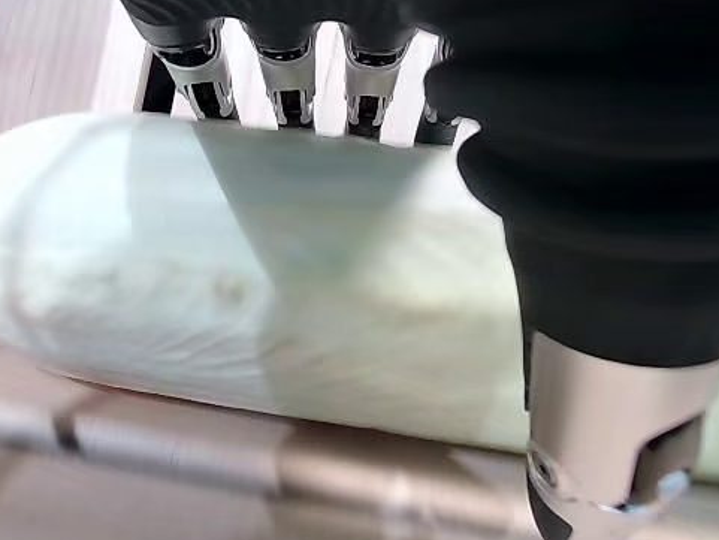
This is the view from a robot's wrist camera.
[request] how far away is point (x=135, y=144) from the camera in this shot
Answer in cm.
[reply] 11.0 centimeters
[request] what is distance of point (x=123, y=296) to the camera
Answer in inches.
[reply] 4.1 inches
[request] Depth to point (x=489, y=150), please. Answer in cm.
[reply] 6.6 centimeters
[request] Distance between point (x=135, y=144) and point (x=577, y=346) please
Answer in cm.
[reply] 10.3 centimeters
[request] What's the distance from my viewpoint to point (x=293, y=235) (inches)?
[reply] 4.1 inches
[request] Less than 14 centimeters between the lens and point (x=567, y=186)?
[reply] yes
